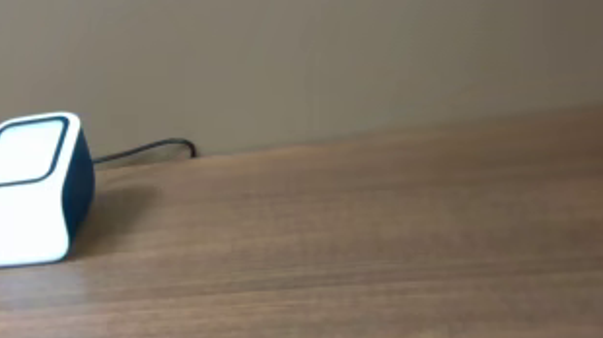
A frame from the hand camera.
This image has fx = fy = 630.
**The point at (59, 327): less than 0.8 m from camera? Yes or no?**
Yes.

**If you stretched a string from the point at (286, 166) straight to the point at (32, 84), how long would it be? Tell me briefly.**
The distance separating the point at (286, 166) and the point at (32, 84) is roughly 0.269 m.

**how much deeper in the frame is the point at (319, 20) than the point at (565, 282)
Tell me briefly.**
The depth of the point at (319, 20) exceeds that of the point at (565, 282) by 0.183 m.

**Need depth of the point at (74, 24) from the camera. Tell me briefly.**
Relative to the camera, the point at (74, 24) sits at a depth of 0.579 m.

